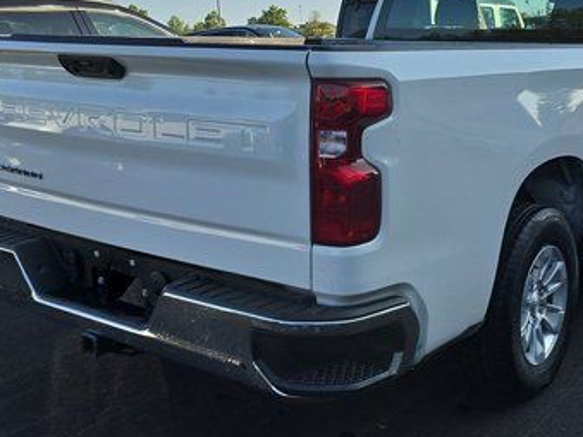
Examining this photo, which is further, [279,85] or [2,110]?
[2,110]

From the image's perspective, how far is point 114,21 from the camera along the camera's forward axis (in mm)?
6721

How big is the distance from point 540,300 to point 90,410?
6.43 feet

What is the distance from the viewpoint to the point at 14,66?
9.99ft

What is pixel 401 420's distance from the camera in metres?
3.15

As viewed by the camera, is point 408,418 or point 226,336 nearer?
point 226,336

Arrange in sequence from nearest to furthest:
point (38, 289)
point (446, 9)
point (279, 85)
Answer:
point (279, 85), point (38, 289), point (446, 9)

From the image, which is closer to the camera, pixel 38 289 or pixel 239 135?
pixel 239 135

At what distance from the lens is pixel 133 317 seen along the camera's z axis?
2.72m

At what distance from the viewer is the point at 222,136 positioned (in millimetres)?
2346

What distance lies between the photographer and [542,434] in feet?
9.73

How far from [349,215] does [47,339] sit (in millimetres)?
2494

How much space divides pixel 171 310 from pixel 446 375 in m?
1.58

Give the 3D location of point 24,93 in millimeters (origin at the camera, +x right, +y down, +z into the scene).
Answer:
(-1000, -476, 3000)

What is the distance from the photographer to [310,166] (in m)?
2.18

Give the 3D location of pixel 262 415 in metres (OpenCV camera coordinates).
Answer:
(-0.11, 0.81, 3.26)

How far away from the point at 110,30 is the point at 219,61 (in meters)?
4.74

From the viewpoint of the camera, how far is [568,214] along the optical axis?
11.5 ft

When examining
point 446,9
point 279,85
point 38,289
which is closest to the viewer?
point 279,85

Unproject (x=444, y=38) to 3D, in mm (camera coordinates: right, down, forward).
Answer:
(910, -1070, 4450)

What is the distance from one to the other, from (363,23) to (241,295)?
6296 mm

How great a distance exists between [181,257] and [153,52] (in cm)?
66

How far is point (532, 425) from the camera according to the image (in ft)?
9.95
